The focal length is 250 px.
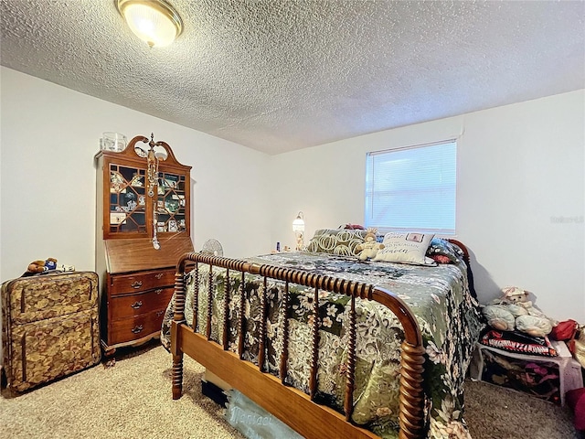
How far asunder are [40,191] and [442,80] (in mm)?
3442

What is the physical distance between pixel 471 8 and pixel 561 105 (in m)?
1.65

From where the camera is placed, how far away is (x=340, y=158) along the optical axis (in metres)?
3.54

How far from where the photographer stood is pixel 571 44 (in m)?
1.59

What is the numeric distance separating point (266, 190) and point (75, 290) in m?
2.85

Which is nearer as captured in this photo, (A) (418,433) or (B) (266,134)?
(A) (418,433)

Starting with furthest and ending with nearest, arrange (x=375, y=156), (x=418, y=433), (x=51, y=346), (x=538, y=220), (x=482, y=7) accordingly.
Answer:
(x=375, y=156) → (x=538, y=220) → (x=51, y=346) → (x=482, y=7) → (x=418, y=433)

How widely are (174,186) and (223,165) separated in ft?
3.03

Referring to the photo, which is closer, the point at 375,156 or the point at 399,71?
the point at 399,71

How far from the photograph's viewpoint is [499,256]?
2.43 m

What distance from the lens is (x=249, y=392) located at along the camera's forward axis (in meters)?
1.29

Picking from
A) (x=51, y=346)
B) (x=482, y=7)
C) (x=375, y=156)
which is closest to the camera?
(x=482, y=7)

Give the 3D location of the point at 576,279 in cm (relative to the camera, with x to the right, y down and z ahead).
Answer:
(238, 50, 211)

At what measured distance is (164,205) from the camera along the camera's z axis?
2.74 m

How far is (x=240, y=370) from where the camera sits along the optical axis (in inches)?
52.4

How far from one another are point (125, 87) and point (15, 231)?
1477 mm

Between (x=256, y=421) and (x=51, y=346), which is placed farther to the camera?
(x=51, y=346)

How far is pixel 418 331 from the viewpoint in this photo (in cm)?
79

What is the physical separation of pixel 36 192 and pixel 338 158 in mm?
3212

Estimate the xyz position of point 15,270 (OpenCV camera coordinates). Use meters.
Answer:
(-2.21, 0.40, 2.01)

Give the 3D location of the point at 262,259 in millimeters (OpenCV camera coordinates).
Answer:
(-256, 343, 2170)

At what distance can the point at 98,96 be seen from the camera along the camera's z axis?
239 cm

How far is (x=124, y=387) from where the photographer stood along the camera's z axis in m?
1.81
